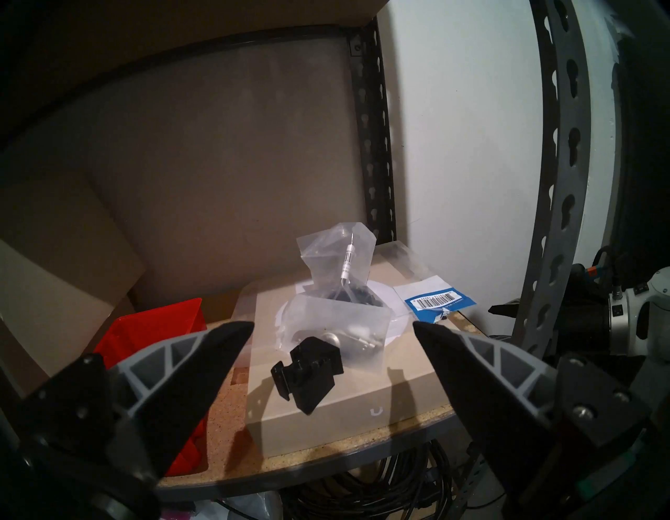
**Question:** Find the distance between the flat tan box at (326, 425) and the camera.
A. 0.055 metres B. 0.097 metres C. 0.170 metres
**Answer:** C. 0.170 metres

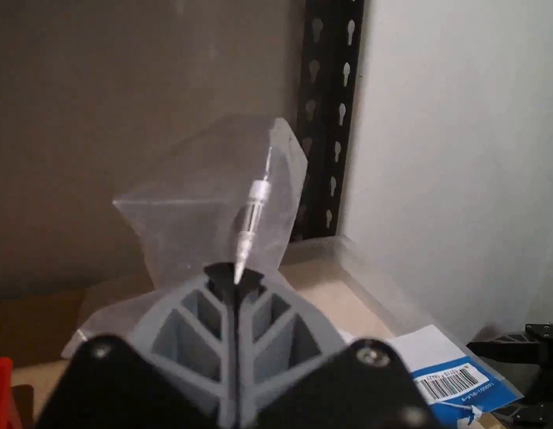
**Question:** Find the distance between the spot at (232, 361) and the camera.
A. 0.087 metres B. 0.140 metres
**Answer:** A. 0.087 metres

